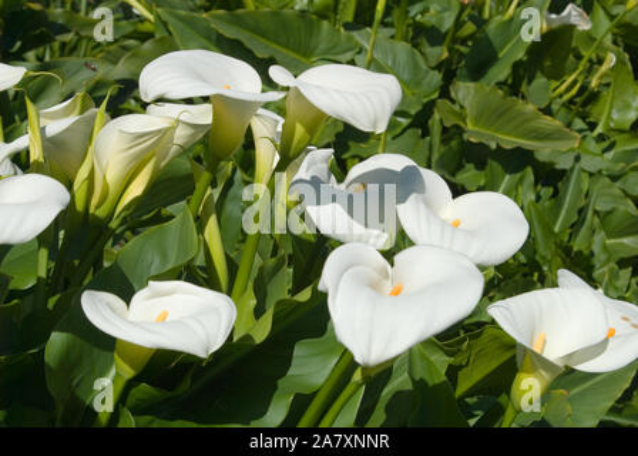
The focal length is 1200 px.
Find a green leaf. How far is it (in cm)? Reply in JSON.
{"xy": [264, 374], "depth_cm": 97.3}
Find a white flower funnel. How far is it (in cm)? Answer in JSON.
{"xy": [396, 297], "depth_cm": 78.1}
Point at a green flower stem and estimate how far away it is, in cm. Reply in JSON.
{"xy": [249, 254], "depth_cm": 97.9}
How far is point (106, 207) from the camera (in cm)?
97.3
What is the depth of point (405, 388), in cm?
100.8
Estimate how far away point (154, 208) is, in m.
1.158
